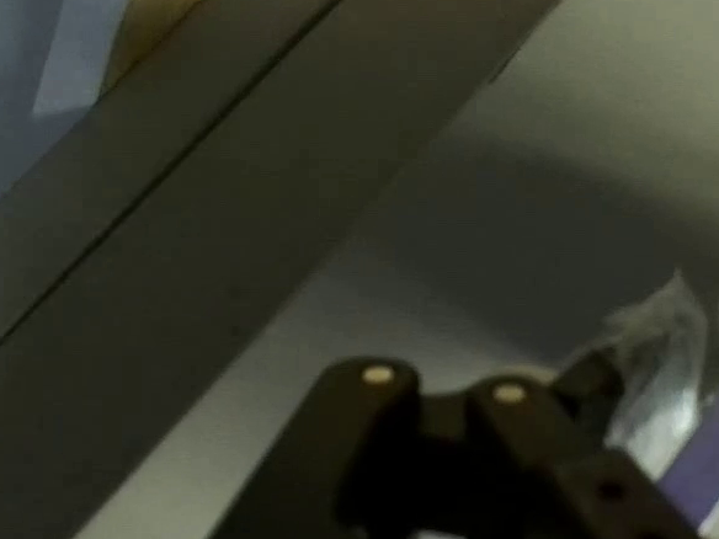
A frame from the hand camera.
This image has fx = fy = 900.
The estimated depth of point (139, 375) from the camera is 25.5 centimeters.
The camera is separated from point (489, 134) by 24.6 centimeters.
distance from point (288, 117) to point (489, 134) is roughly 6.5 centimeters
